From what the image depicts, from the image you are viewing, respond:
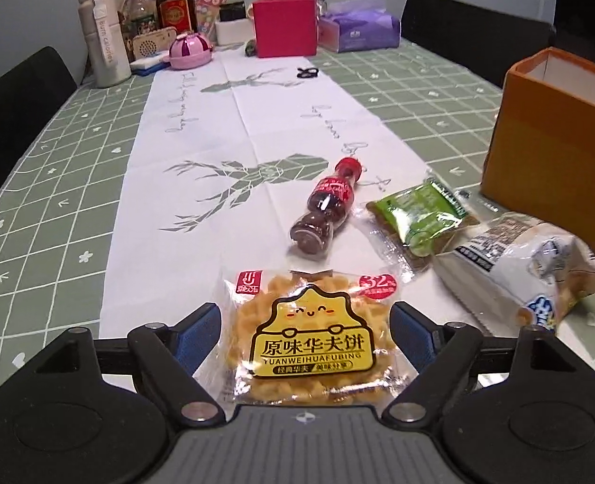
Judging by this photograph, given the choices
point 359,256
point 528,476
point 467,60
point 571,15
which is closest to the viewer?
point 528,476

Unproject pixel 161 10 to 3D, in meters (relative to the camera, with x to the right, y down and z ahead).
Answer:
(-0.342, -0.568, 0.694)

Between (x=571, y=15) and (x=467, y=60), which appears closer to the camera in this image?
(x=467, y=60)

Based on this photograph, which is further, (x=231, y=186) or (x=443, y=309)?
(x=231, y=186)

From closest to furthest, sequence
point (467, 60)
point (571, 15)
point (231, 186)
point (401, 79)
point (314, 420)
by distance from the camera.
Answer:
point (314, 420) → point (231, 186) → point (401, 79) → point (467, 60) → point (571, 15)

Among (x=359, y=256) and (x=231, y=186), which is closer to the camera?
(x=359, y=256)

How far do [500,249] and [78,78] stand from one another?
995 millimetres

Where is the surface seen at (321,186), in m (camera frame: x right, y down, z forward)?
(0.017, -0.041, 0.258)

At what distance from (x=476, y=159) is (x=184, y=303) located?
1.012 feet

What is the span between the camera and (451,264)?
0.674 ft

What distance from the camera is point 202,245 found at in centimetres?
26.1

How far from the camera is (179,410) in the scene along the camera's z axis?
0.060m

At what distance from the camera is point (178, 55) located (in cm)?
60.1

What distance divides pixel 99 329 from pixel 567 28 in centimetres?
287.2

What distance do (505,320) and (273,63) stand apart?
1.940 ft

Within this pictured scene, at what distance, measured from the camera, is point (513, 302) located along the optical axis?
0.167m

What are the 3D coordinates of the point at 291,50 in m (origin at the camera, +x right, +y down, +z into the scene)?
(-0.013, -0.371, 0.618)

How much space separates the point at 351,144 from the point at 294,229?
0.164 m

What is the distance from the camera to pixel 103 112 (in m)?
0.506

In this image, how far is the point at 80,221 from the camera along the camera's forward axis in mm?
294

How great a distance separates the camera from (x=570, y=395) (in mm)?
51

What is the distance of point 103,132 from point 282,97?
0.871 feet

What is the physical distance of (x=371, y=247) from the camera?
0.248 meters
